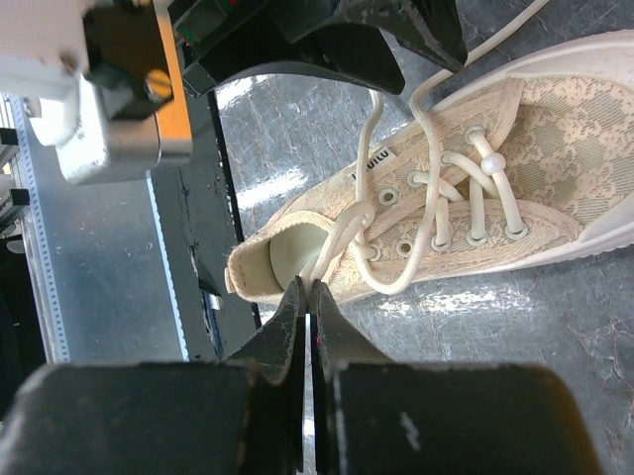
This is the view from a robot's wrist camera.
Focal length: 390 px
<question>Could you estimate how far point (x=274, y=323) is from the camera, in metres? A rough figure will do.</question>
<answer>I'd say 0.10 m.</answer>
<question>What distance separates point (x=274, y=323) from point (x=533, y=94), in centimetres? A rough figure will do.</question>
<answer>Just about 14 cm.</answer>
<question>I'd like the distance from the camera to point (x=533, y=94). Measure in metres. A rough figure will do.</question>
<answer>About 0.16 m from the camera.</answer>
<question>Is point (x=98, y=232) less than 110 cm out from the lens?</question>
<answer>yes</answer>
